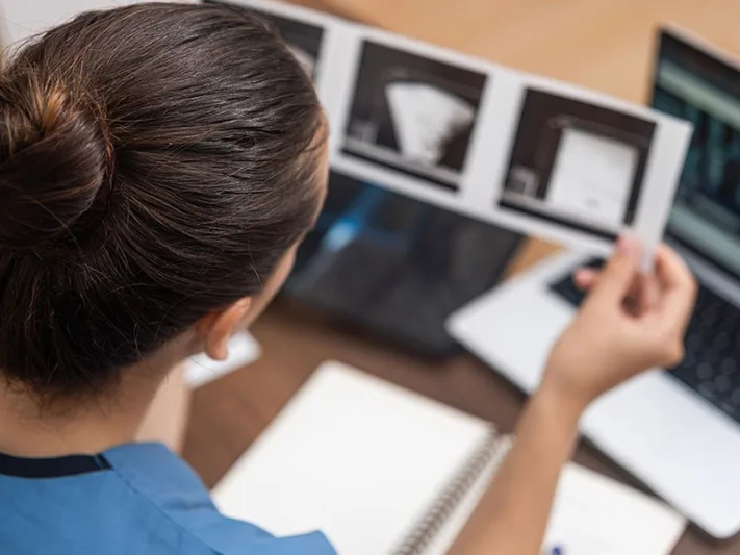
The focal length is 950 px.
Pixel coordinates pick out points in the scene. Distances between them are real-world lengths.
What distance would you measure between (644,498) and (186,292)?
44 centimetres

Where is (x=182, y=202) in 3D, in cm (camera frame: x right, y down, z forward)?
(-11, -4, 53)

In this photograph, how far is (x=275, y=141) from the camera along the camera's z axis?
0.57 m

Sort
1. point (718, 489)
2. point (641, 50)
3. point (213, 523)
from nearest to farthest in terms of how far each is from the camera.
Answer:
point (213, 523) < point (718, 489) < point (641, 50)

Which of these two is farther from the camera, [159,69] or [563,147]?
[563,147]

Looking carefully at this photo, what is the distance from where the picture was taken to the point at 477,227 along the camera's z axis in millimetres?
982

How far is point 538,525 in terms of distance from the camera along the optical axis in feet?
2.34

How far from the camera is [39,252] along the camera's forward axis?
0.52 metres

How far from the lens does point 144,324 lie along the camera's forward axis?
0.57 m

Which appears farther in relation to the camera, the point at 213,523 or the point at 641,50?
the point at 641,50

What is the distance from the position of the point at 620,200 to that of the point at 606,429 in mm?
198

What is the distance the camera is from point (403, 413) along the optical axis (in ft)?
2.81

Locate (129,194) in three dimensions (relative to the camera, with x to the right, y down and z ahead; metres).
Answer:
(-0.13, -0.05, 0.52)

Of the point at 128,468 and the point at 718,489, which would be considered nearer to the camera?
the point at 128,468

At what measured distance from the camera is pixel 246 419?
0.86 metres

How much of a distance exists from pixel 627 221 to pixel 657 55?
0.52 feet

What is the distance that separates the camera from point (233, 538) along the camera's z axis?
0.62 metres

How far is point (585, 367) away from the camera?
0.78 metres

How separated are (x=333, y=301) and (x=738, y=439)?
382mm

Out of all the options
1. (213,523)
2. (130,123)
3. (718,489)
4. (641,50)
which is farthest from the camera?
(641,50)

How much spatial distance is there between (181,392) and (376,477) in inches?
7.4

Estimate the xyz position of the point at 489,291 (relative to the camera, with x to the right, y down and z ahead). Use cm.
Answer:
(12, 1, 94)

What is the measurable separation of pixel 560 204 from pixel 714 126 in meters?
0.15
